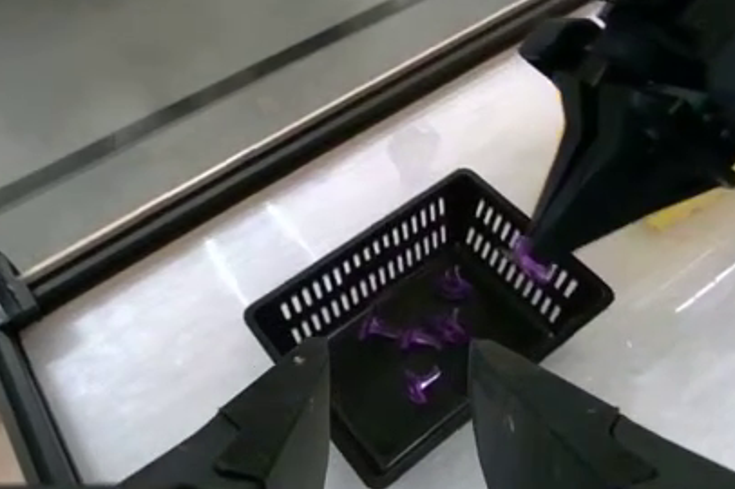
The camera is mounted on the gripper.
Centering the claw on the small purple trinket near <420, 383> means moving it 3.0 cm to the right and 11.7 cm down.
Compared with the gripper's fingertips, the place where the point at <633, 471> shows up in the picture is lower.
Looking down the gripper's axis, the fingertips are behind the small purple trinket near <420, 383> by 18.6 cm.
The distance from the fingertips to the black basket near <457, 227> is 26.1 cm.
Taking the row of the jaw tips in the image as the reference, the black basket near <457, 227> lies above it.
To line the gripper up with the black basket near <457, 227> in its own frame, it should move 5.6 cm to the right and 4.7 cm down.
